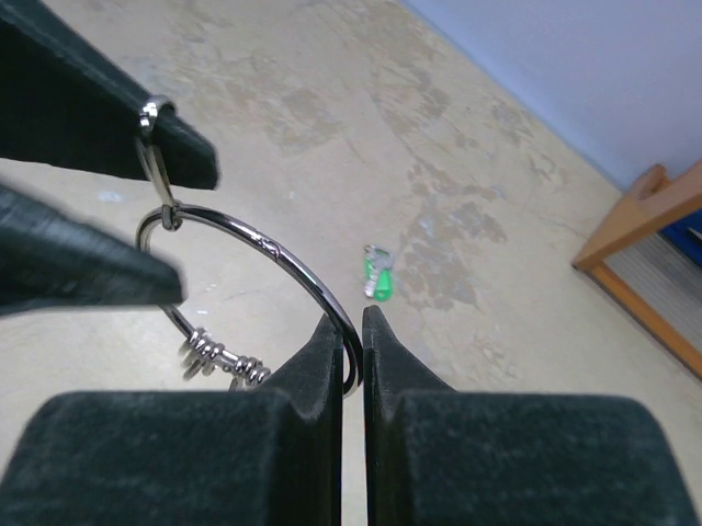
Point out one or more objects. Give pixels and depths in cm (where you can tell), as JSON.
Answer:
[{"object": "keyring", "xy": [275, 247]}, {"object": "green-headed key", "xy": [376, 274], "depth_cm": 40.3}]

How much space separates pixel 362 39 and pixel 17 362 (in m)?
0.490

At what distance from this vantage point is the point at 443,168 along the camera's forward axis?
18.78 inches

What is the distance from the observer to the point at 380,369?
0.089m

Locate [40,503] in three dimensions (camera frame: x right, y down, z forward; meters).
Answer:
(-0.022, 0.016, 0.029)

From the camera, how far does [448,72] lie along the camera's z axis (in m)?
0.545

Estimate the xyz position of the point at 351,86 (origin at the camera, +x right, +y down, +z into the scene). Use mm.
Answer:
(-8, -212, 497)

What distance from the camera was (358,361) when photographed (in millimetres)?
108

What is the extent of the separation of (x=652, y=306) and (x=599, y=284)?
2.58 inches

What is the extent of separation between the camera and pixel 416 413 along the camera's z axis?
0.034m

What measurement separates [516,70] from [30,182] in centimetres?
56.1

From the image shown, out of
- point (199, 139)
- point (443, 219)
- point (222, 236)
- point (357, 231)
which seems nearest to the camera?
point (199, 139)

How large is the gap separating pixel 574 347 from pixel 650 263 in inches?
6.43

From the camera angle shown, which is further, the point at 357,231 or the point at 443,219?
the point at 443,219

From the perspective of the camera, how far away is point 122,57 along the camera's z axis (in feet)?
1.453

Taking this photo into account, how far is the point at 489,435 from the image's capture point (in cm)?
3.2

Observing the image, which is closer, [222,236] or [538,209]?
[222,236]

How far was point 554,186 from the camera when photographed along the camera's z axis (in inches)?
19.86
